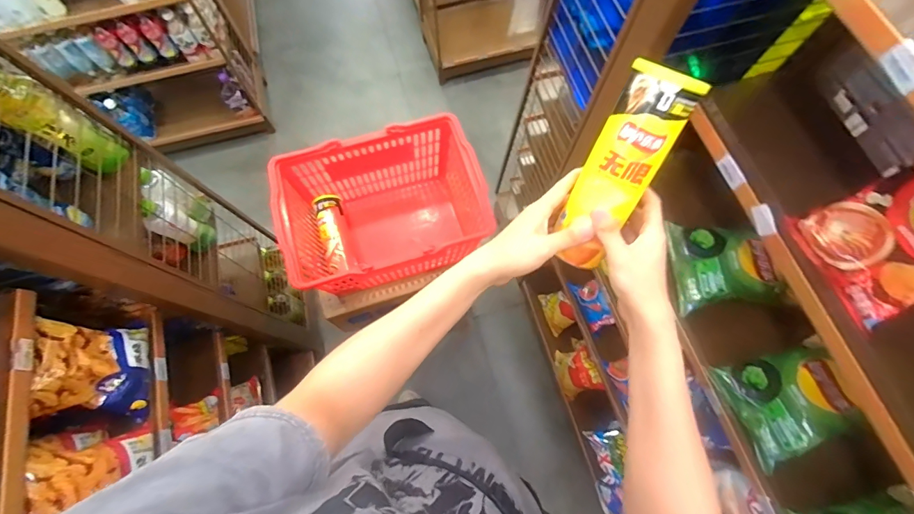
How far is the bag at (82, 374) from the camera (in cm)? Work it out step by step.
Opposite edges: (33, 367), (150, 367)
True span: about 17.7 cm
Span in pixels = 150 - 33 = 117 px
Focal length: about 420 px
Distance from the camera = focal length * true span / span in pixels = 420 * 17.7 / 117 = 63.5 cm
